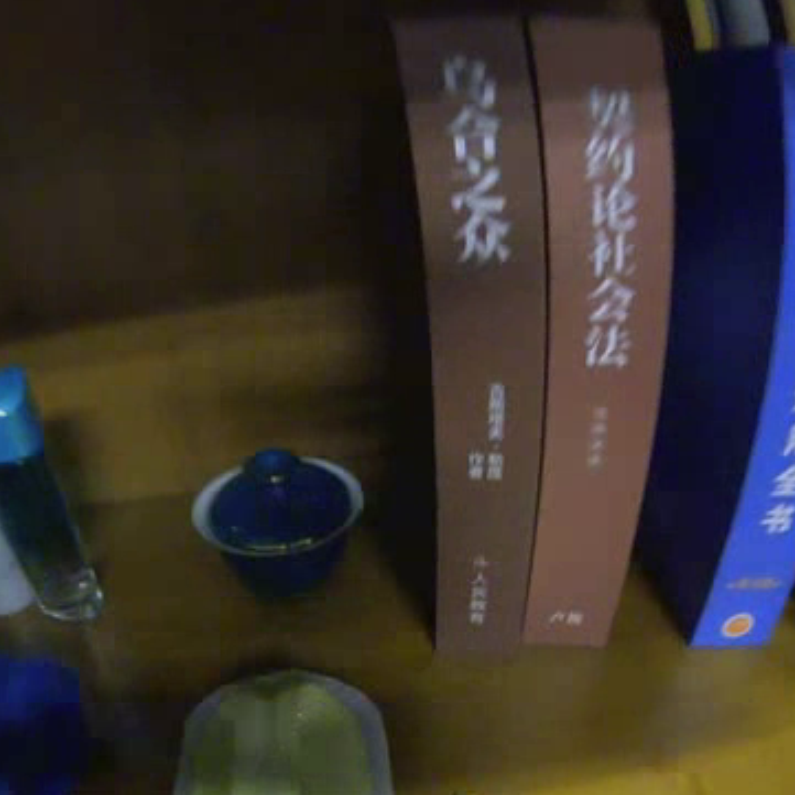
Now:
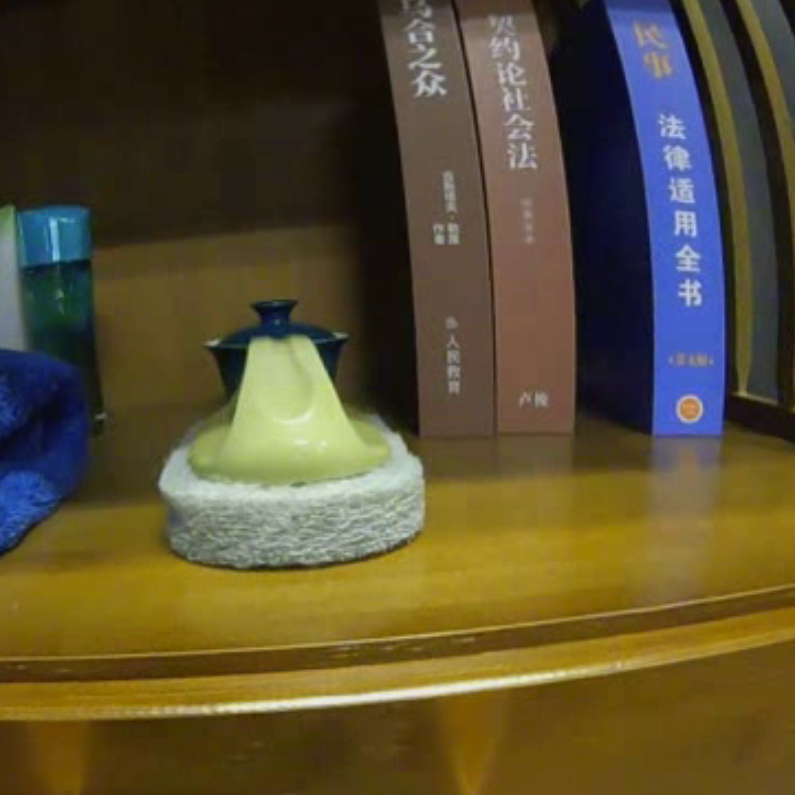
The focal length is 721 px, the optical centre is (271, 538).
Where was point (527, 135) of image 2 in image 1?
[621, 313]
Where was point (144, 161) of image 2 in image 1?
[91, 222]
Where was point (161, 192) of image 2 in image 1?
[121, 261]
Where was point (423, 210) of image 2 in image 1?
[458, 434]
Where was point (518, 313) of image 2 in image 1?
[565, 540]
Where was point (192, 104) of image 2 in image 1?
[141, 137]
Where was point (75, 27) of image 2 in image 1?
out of view
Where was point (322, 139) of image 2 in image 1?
[322, 175]
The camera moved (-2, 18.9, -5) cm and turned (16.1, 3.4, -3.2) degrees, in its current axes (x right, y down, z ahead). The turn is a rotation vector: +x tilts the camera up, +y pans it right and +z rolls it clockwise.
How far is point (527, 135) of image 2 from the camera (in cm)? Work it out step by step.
In image 1: (621, 313)
Lens distortion: too large to triangulate
Depth by eye ≈ 25.4 cm
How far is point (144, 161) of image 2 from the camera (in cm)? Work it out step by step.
In image 1: (91, 222)
Lens distortion: too large to triangulate
Depth by eye ≈ 40.4 cm
